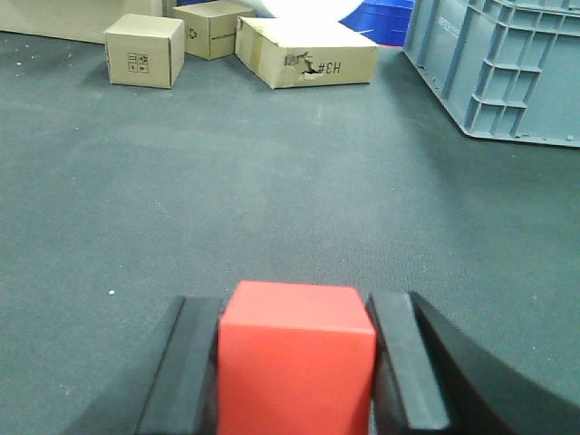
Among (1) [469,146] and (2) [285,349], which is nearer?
(2) [285,349]

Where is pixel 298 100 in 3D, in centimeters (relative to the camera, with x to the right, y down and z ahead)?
(1.7, -19.8, 86.4)

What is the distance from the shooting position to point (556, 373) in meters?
0.393

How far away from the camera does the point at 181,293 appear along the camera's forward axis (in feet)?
1.409

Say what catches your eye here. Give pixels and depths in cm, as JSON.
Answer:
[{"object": "grey carpet", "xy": [272, 199], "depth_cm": 57.7}, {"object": "grey crate", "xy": [507, 63], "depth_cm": 71.3}, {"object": "magnetic block", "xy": [297, 362], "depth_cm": 9.2}]

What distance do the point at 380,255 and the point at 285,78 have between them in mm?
511

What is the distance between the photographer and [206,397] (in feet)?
0.253

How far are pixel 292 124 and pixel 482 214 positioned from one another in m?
0.342

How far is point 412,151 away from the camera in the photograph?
0.729 meters

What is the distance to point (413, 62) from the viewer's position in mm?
1101

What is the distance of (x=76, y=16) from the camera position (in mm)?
985

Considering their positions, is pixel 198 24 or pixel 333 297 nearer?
pixel 333 297

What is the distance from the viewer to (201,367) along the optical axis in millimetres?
80

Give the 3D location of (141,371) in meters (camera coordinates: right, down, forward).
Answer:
(-0.026, 0.030, 0.081)

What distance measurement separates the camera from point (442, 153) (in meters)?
0.732

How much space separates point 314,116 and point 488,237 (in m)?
0.382

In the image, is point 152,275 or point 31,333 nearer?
point 31,333

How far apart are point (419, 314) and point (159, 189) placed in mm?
511
